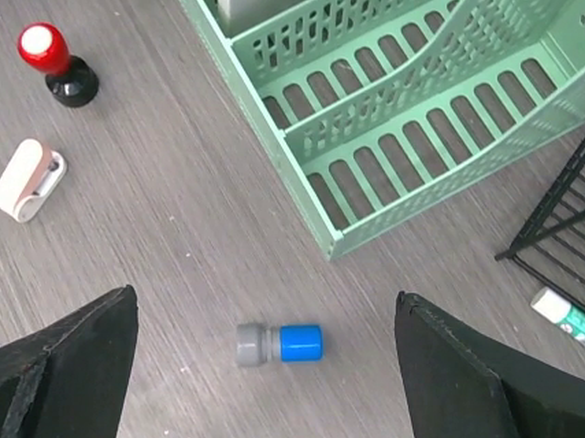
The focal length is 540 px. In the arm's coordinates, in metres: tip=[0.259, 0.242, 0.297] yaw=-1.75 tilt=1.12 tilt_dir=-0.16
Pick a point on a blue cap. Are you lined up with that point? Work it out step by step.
Blue cap: at (300, 340)
Spot straight below the gripper: (281, 347)
Error right in the image ≈ 0.014 m
Error up in the image ≈ 0.006 m
Image right, in the arm's axes = (cos(yaw), sin(yaw)) = (cos(-1.75), sin(-1.75)) = (-0.178, -0.984)
Image up, in the arm's axes = (-sin(yaw), cos(yaw)) = (0.984, -0.178)
Move = error right × image right + error up × image up = 0.014 × (-0.178, -0.984) + 0.006 × (0.984, -0.178) = (0.003, -0.015) m
New position = tip + move = (0.259, 0.242) + (0.003, -0.015) = (0.262, 0.227) m
Length of the move = √(0.003² + (-0.015)²) = 0.015 m
Lined up (within 0.02 m)? 0.015 < 0.02, so yes
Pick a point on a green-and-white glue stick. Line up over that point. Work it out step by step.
Green-and-white glue stick: at (552, 305)
Spot straight below the gripper: (281, 347)
Error right in the image ≈ 0.204 m
Error up in the image ≈ 0.031 m
Image right, in the arm's axes = (cos(yaw), sin(yaw)) = (cos(-1.75), sin(-1.75)) = (-0.178, -0.984)
Image up, in the arm's axes = (-sin(yaw), cos(yaw)) = (0.984, -0.178)
Move = error right × image right + error up × image up = 0.204 × (-0.178, -0.984) + 0.031 × (0.984, -0.178) = (-0.006, -0.206) m
New position = tip + move = (0.259, 0.242) + (-0.006, -0.206) = (0.253, 0.036) m
Length of the move = √((-0.006)² + (-0.206)²) = 0.206 m
Already lined up (within 0.02 m)? 0.206 ≥ 0.02, so no
